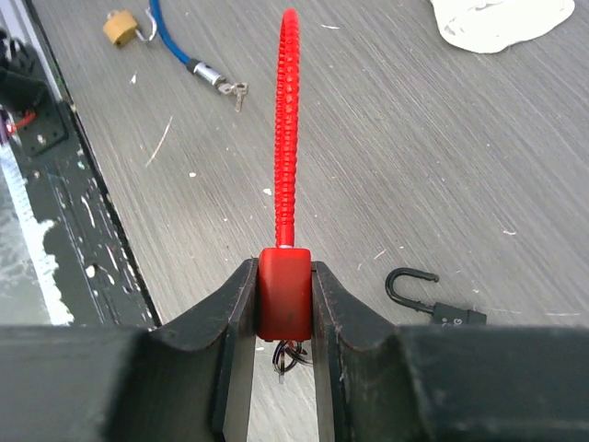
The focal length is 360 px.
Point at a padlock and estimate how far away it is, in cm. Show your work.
Position in the image: (121, 27)
Opposite edges: (107, 36), (133, 17)
Apparent size = √((133 − 107)² + (36 − 17)²) = 32 px
Real size ≈ 4.8 cm
Depth = focal length × real size / apparent size = 360 × 4.8 / 32 = 54.0 cm
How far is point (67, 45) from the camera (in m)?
0.57
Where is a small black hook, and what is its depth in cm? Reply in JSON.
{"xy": [418, 306], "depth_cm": 37.0}
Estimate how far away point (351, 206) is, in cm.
42.4
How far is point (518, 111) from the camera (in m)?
0.41
